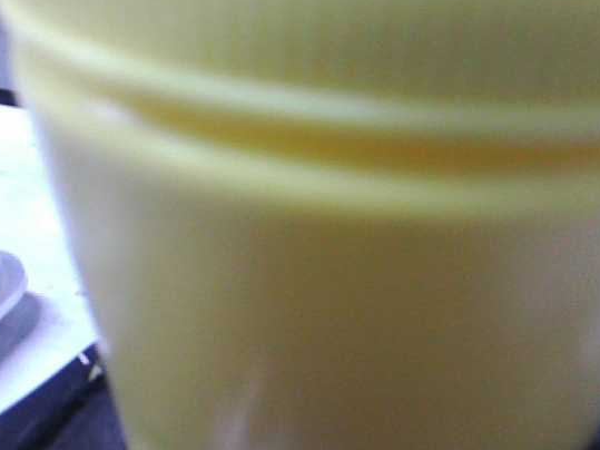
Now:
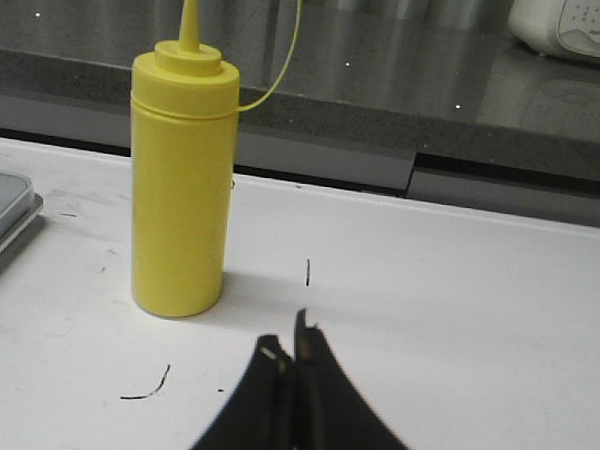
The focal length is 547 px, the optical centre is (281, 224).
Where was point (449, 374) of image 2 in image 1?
out of view
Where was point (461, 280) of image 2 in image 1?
out of view
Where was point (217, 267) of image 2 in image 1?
out of view
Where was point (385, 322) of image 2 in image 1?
out of view
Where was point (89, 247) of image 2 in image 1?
hidden
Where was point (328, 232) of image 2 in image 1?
out of view
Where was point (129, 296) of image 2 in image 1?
out of view
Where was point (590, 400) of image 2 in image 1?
out of view
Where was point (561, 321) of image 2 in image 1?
out of view
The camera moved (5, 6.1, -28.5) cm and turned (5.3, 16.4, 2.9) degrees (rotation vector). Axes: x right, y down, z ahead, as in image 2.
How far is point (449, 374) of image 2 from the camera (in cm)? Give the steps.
Match in image 1: out of view, so can't triangulate
Estimated depth ≈ 36.6 cm
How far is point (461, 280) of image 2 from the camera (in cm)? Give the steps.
Match in image 1: out of view, so can't triangulate
Estimated depth ≈ 47.1 cm
